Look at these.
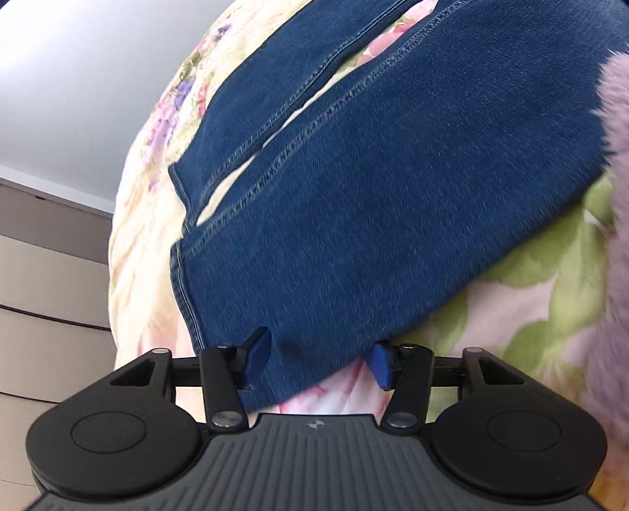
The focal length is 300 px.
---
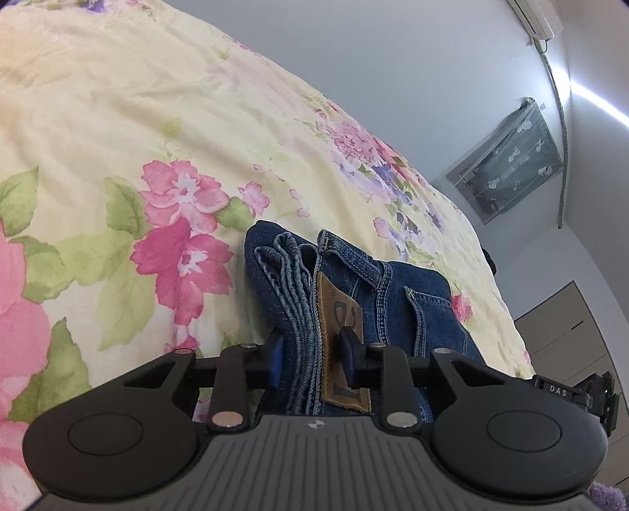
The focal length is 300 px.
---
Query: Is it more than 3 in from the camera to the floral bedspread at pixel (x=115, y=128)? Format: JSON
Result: {"value": true}
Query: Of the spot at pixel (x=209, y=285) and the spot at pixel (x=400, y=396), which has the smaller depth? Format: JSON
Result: {"value": "spot at pixel (x=400, y=396)"}
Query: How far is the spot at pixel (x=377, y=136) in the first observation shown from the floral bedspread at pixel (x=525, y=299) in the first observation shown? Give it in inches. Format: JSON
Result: {"value_in": 4.6}
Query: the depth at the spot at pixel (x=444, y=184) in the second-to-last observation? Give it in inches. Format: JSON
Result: {"value_in": 5.1}
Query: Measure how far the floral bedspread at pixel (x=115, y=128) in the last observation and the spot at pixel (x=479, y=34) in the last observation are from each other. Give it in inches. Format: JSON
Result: {"value_in": 83.3}
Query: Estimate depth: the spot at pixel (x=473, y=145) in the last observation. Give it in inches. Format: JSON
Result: {"value_in": 75.3}
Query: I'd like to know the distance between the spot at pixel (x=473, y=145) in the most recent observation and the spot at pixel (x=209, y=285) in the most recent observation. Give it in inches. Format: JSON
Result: {"value_in": 91.1}
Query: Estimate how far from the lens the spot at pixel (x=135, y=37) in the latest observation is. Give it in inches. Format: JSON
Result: {"value_in": 10.2}
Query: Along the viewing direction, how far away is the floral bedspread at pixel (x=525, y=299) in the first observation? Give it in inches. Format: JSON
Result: {"value_in": 3.9}
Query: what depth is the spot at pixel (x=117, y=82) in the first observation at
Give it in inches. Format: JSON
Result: {"value_in": 58.4}
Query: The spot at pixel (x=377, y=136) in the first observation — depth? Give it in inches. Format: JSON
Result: {"value_in": 6.3}
